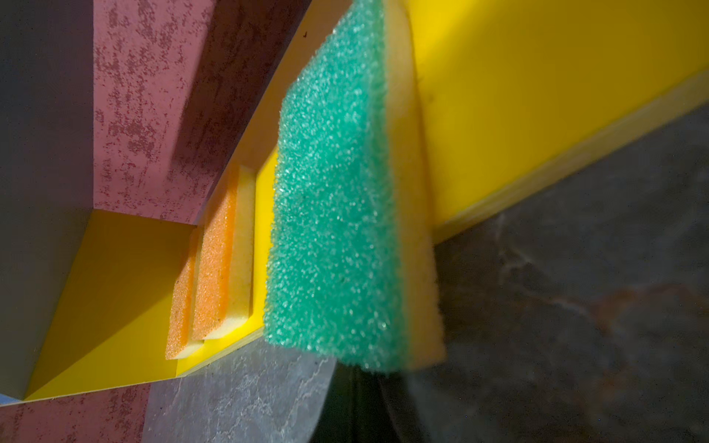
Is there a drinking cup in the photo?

No, there is no drinking cup in view.

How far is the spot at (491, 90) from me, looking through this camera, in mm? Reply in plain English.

Roughly 68 millimeters.

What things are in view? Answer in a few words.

Sponges, a yellow shelf, a reddish patterned wall and a grey marbled surface.

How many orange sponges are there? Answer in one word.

Two

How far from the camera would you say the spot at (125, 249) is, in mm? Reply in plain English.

Roughly 330 millimeters.

